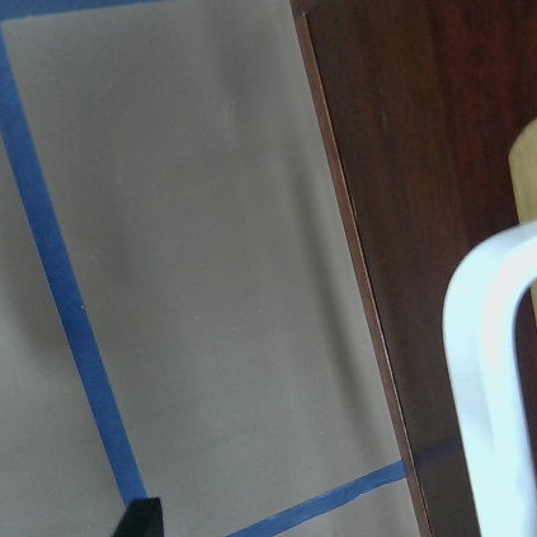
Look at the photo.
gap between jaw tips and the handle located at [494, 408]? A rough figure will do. Around 57 mm to the handle located at [494, 408].
